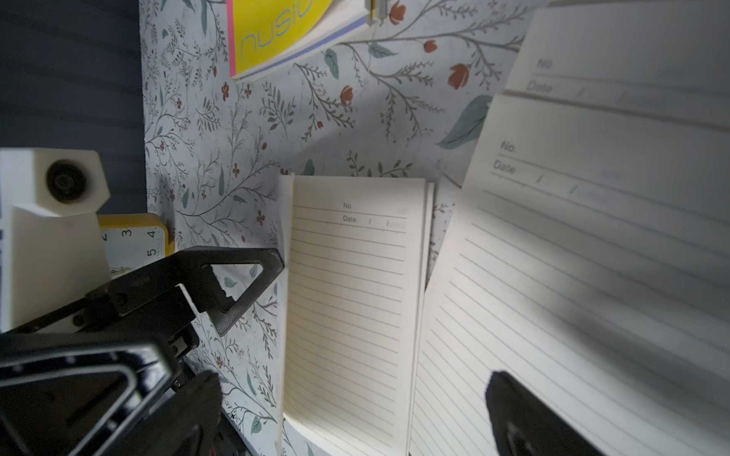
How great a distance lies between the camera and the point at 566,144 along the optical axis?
4.82 inches

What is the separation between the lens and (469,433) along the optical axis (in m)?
0.16

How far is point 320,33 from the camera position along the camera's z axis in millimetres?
179

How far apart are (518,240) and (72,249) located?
0.22 m

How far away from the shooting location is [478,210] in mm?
147

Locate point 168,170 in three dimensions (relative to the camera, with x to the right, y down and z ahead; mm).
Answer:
(-297, -81, 408)

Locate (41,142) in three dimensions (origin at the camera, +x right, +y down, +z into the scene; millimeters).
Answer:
(-497, -122, 407)

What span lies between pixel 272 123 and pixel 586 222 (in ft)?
0.77

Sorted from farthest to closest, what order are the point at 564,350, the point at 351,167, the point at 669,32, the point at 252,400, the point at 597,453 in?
the point at 252,400
the point at 351,167
the point at 564,350
the point at 669,32
the point at 597,453

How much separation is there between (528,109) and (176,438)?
0.17 metres

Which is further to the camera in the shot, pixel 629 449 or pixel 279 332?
pixel 279 332

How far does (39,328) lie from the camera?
4.75 inches

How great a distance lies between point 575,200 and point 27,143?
667mm

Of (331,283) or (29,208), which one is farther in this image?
(331,283)

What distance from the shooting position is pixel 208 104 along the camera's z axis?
31.6 centimetres

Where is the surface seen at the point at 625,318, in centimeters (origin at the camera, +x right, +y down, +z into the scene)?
(10.6, 3.5, 11.7)

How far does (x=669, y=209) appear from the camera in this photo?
0.11m

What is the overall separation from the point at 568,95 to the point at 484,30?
0.05 metres

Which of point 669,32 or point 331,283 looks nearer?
point 669,32

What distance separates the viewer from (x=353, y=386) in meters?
0.21

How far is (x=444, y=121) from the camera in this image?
154 mm

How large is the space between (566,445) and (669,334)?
0.280 feet

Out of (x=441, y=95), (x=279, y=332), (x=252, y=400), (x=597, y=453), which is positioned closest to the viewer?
(x=597, y=453)
